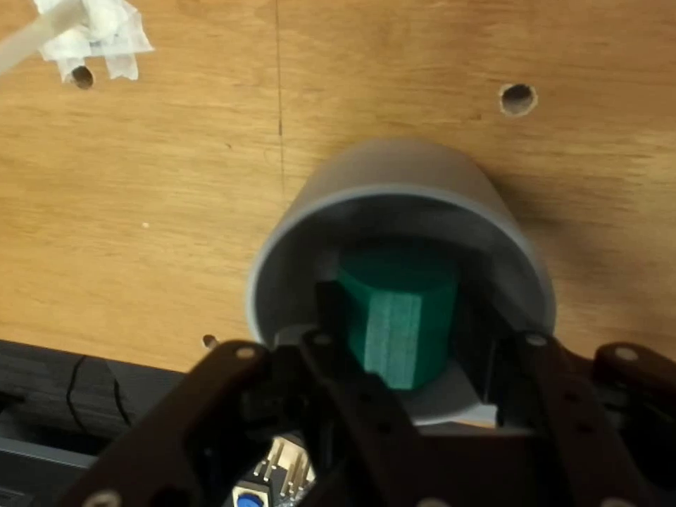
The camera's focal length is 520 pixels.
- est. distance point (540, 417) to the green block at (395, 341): 0.06 m.
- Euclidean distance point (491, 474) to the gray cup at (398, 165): 0.09 m.
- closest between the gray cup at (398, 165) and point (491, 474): Point (491, 474).
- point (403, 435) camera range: 0.09 m.
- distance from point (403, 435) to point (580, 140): 0.13 m.
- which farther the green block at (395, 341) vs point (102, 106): Point (102, 106).
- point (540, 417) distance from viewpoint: 0.09 m.
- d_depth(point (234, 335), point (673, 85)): 0.09 m.
